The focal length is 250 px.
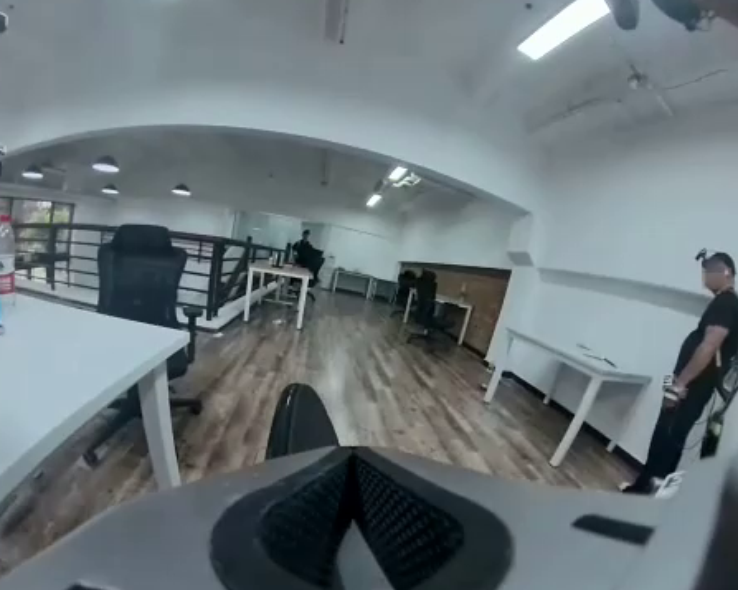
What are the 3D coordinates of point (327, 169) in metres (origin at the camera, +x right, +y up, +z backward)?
(-0.914, 2.928, -5.517)

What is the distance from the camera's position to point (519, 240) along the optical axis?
307.1 centimetres

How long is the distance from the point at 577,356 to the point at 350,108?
3053 millimetres

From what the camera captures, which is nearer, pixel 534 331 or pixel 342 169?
pixel 534 331

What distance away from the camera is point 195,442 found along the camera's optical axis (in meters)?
0.957

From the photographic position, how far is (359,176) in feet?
18.924

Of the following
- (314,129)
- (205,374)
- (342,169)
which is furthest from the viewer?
(342,169)

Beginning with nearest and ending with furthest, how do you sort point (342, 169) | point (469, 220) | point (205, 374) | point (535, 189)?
point (205, 374)
point (535, 189)
point (469, 220)
point (342, 169)

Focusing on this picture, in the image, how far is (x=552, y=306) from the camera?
2.719 m

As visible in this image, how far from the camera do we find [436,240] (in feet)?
19.008

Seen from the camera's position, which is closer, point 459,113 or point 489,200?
point 459,113

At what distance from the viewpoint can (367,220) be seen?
19.368ft

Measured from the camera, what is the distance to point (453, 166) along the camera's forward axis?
2688mm

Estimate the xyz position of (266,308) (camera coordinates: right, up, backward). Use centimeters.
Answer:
(-172.1, -20.2, -400.1)

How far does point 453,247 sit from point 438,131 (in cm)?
279.6

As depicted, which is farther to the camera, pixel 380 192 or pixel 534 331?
pixel 380 192

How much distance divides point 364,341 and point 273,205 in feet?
12.968

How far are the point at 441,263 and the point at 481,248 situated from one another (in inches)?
50.13

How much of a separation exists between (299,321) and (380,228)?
3.565m

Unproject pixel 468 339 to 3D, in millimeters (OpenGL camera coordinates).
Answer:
(1752, -758, -4228)

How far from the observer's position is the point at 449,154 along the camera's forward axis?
2664mm

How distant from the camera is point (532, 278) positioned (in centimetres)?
296.6

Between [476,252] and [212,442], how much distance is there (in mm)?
4559
